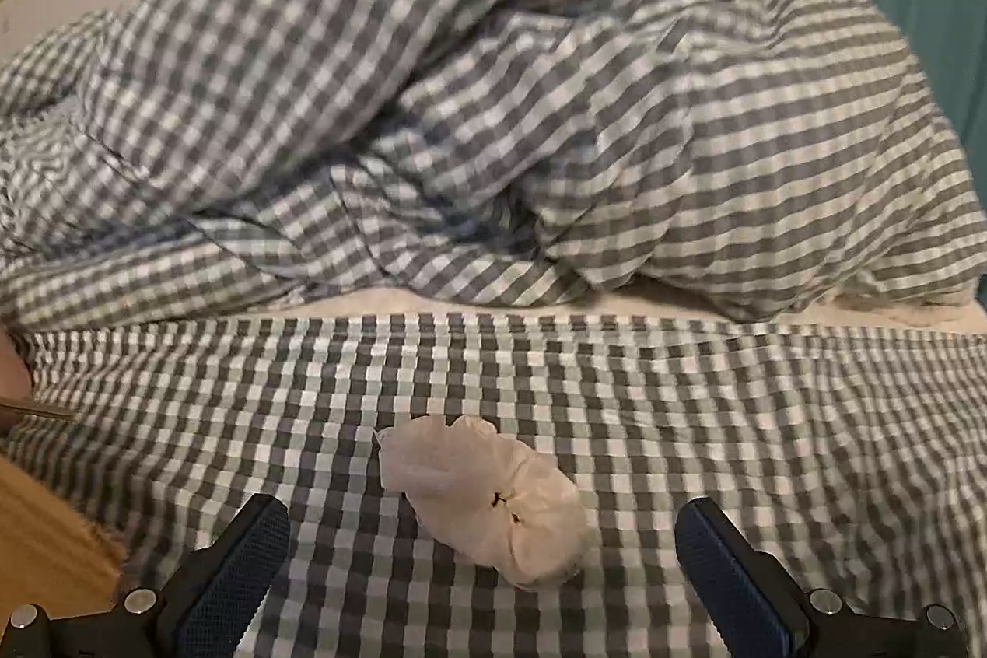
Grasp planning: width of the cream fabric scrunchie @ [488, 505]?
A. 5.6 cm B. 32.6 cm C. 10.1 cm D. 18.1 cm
A
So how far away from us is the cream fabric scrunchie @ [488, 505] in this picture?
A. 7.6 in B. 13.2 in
A
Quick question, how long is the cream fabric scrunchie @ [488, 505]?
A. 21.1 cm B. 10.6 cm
B
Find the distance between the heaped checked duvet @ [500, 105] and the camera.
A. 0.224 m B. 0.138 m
A
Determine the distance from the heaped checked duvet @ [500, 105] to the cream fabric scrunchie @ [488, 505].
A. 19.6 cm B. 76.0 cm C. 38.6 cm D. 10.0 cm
A
